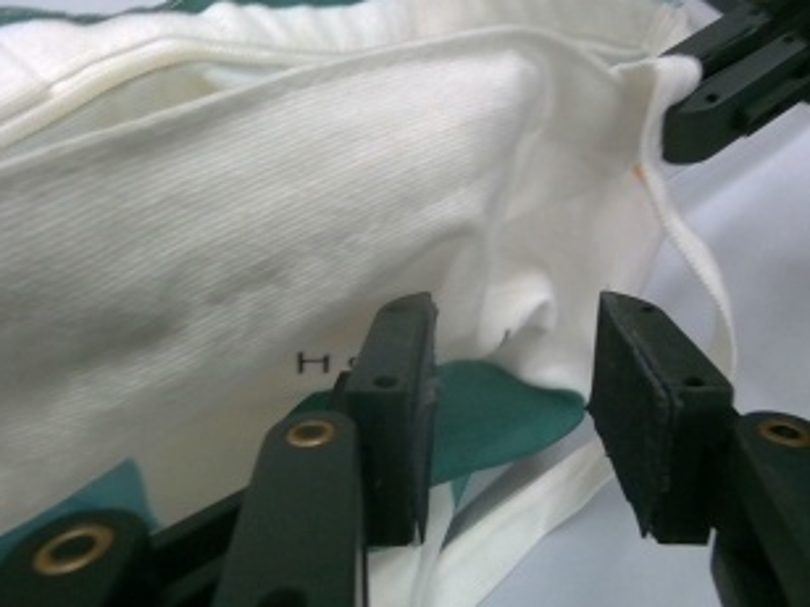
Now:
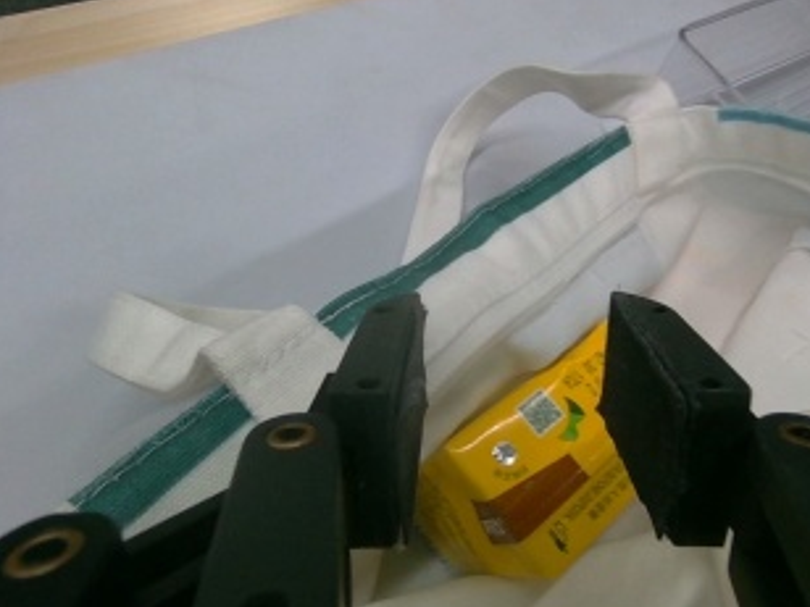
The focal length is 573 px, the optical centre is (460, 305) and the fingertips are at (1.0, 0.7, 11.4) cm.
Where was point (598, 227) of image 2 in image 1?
[362, 52]
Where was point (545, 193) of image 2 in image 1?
[296, 2]
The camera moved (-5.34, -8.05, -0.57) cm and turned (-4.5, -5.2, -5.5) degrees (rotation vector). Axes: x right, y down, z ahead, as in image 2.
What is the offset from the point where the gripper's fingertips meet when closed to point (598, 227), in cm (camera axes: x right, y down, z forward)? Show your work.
In image 1: (362, 52)
Lens distortion: small
Corrected for the turn = (362, 52) rotated by (4.5, 5.2, 5.5) degrees = (440, -7)
Disparity in y = -7 − 227 = -234 px
Pixels from centre = -7 − 305 = -312 px
Depth = (focal length × move down − pixels from centre × move ahead) / disparity = (573 × (-8.05) − (-312) × (-0.57)) / (-234) = (-4612.65 − 177.84) / (-234) = -4790.49 / (-234) = 20.5 cm
Right of the camera = (x − centre x) × depth / focal length = (598 − 460) × 20.5 / 573 = 4.9 cm
Down from the camera = (y − centre y) × depth / focal length = (227 − 305) × 20.5 / 573 = -2.8 cm
Offset = (right, down, depth) − fingertips = (4.9, -2.8, 20.5) − (1.0, 0.7, 11.4) = (3.9, -3.5, 9.1) cm
Between the fingers? no
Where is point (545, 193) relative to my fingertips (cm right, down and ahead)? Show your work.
In image 1: (296, 2)
Lens distortion: small
Corrected for the turn = (296, 2) rotated by (4.5, 5.2, 5.5) degrees = (377, -64)
Disparity in y = -64 − 193 = -257 px
Pixels from centre = -64 − 305 = -369 px
Depth = (focal length × move down − pixels from centre × move ahead) / disparity = (573 × (-8.05) − (-369) × (-0.57)) / (-257) = (-4612.65 − 210.33) / (-257) = -4822.98 / (-257) = 18.8 cm
Right of the camera = (x − centre x) × depth / focal length = (545 − 460) × 18.8 / 573 = 2.8 cm
Down from the camera = (y − centre y) × depth / focal length = (193 − 305) × 18.8 / 573 = -3.7 cm
Offset = (right, down, depth) − fingertips = (2.8, -3.7, 18.8) − (1.0, 0.7, 11.4) = (1.8, -4.4, 7.4) cm
Between the fingers? no
